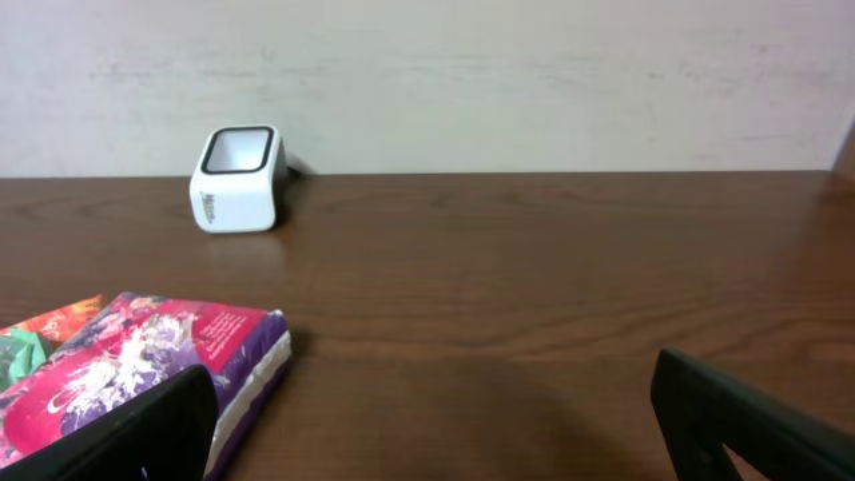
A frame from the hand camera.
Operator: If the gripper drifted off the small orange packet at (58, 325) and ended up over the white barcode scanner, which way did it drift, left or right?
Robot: right
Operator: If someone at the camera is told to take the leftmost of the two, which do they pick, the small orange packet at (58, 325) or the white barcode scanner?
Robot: the small orange packet
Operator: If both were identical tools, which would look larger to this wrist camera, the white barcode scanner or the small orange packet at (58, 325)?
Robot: the small orange packet
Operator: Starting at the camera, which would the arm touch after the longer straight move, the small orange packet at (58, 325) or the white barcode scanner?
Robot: the white barcode scanner
